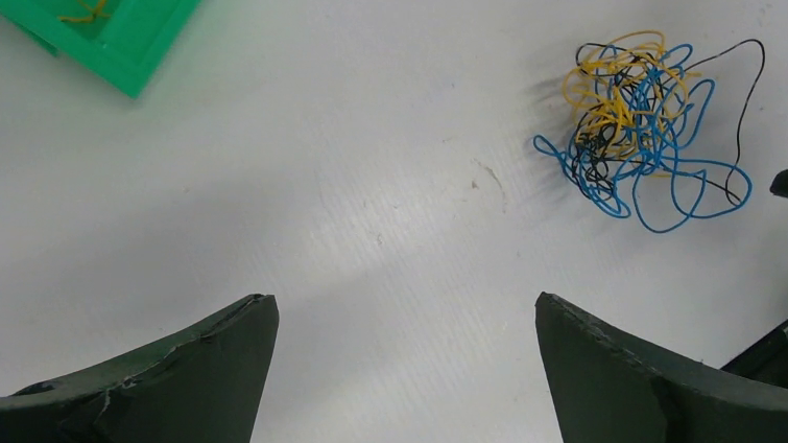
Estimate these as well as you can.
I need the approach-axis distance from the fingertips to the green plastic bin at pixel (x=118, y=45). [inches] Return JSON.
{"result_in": 5.2}

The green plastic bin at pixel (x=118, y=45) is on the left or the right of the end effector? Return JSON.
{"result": "left"}

